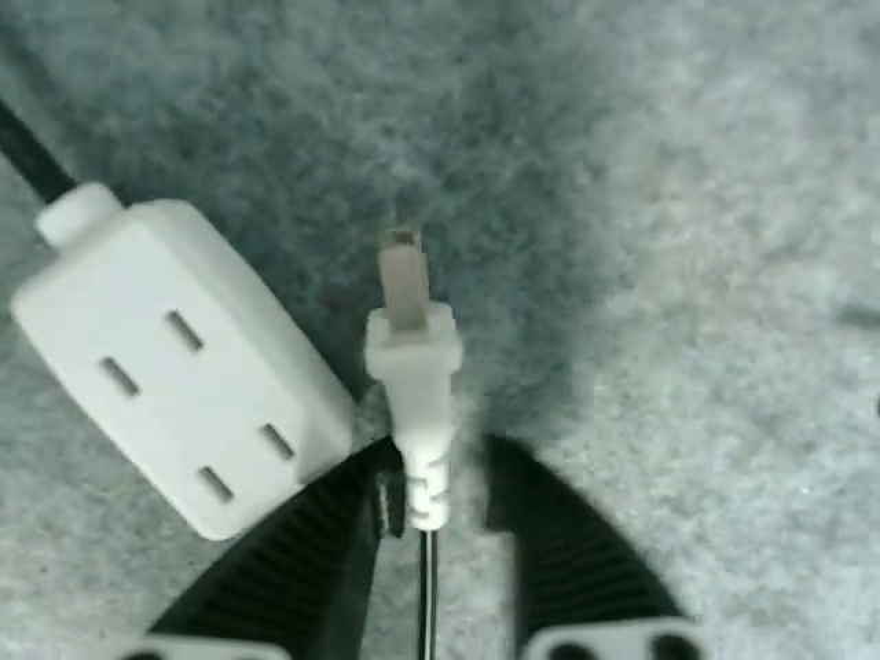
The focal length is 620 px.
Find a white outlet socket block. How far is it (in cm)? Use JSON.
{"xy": [180, 363], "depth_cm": 9.1}
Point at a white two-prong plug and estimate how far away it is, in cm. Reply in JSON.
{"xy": [414, 363], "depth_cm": 8.5}
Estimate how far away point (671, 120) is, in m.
0.100
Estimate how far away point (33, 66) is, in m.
0.094
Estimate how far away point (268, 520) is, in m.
0.097
